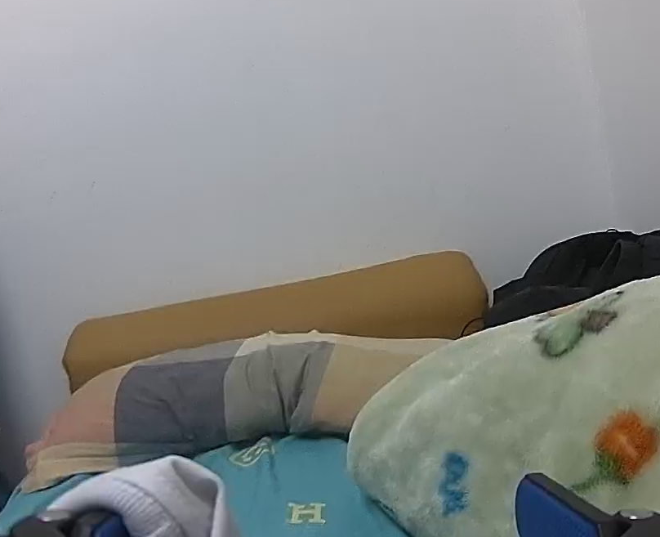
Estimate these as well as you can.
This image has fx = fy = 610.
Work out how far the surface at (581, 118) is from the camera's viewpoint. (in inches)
48.8 in, roughly.
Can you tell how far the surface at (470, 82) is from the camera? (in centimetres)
Somewhere near 123.7 cm.
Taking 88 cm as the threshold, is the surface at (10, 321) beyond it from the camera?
yes
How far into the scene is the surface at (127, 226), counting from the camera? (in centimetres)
124.5 cm.
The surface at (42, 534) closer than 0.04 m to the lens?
no
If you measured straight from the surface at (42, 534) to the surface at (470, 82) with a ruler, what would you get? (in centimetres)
It's about 128.5 cm.
